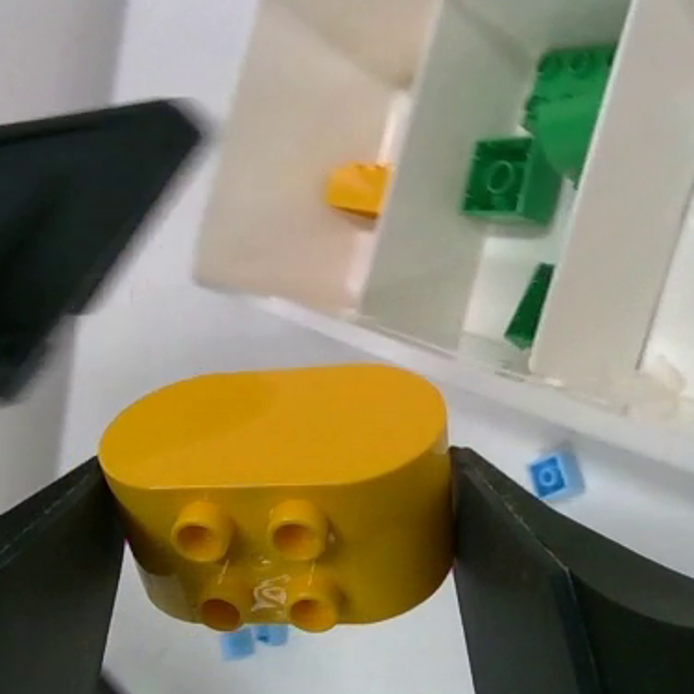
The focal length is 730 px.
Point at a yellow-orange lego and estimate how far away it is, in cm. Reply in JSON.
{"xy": [283, 495], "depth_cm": 11.3}
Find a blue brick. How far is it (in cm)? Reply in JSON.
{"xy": [554, 473], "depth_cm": 27.7}
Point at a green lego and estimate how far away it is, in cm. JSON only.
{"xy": [514, 183], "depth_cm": 28.7}
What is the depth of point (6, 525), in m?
0.103
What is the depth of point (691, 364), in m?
0.247
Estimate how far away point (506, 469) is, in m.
0.306
